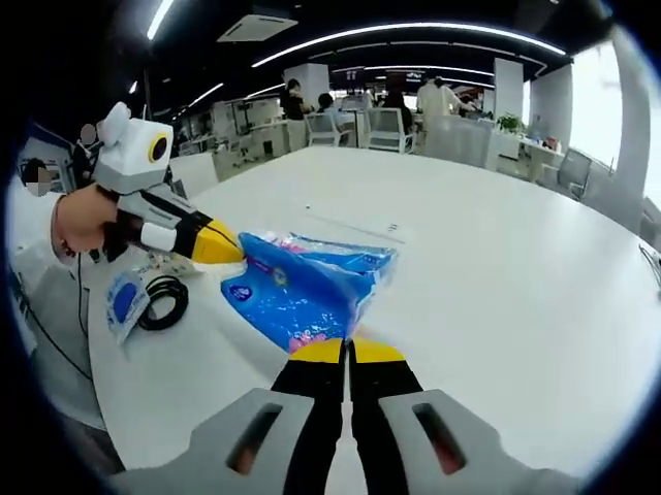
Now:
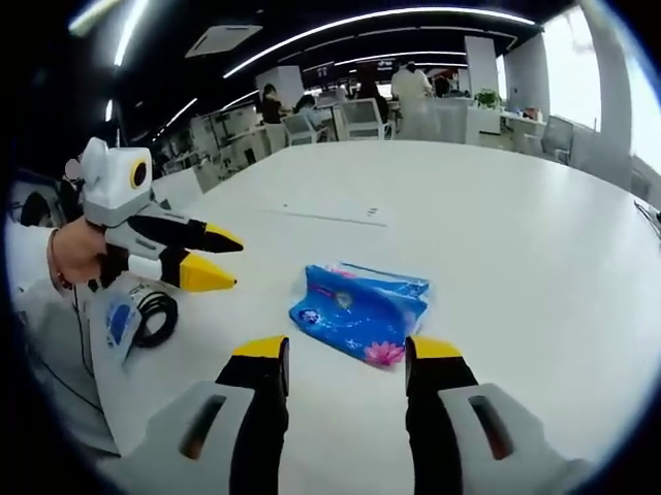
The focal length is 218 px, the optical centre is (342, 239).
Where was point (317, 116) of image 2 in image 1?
[341, 118]
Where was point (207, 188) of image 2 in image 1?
[222, 175]
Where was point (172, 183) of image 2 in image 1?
[188, 164]
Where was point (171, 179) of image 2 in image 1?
[187, 161]
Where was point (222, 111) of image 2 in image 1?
[245, 100]
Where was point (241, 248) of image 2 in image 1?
hidden
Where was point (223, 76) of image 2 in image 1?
[252, 65]
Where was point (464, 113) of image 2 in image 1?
[486, 136]
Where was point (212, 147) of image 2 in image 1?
[231, 134]
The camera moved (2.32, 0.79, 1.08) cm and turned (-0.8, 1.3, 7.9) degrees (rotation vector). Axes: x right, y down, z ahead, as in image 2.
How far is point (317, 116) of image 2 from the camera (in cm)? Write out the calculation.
In image 1: (341, 118)
Lens distortion: too large to triangulate
Depth ≈ 267.3 cm
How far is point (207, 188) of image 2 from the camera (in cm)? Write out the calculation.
In image 1: (222, 175)
Lens distortion: too large to triangulate
Depth ≈ 368.6 cm
